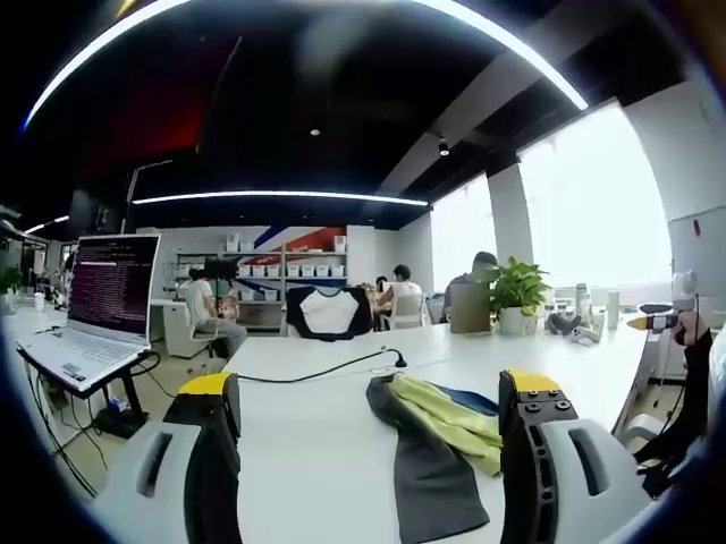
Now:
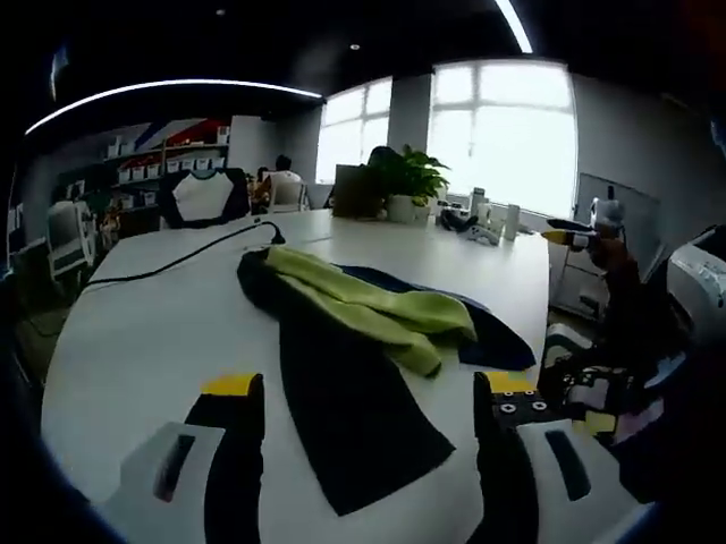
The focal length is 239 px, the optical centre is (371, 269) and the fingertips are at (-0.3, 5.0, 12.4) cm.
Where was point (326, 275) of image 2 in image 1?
[437, 402]
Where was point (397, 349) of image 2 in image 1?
[475, 458]
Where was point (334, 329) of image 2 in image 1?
[436, 443]
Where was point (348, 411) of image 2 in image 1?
[432, 492]
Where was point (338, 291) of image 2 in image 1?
[444, 415]
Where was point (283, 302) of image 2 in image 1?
[402, 420]
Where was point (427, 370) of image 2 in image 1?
[493, 472]
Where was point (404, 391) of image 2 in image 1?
[472, 483]
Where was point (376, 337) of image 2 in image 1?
[463, 450]
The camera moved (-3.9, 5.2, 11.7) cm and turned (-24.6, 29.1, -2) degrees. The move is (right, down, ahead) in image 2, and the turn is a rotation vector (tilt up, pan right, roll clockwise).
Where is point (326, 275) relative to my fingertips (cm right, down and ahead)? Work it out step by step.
In image 1: (437, 402)
Lens distortion: too large to triangulate
Estimated depth ≈ 32.5 cm
Right of the camera ≈ -6.3 cm
Down from the camera ≈ 0.9 cm
Offset = (right, down, depth) − fingertips = (-6.3, 0.9, 32.5) − (-0.3, 5.0, 12.4) = (-6.0, -4.1, 20.1) cm
Between the fingers? no
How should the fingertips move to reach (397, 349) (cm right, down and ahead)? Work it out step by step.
In image 1: (475, 458)
Lens distortion: too large to triangulate
Estimated depth ≈ 21.9 cm
Right of the camera ≈ 2.5 cm
Down from the camera ≈ 7.7 cm
Offset = (right, down, depth) − fingertips = (2.5, 7.7, 21.9) − (-0.3, 5.0, 12.4) = (2.8, 2.7, 9.5) cm
Between the fingers? no
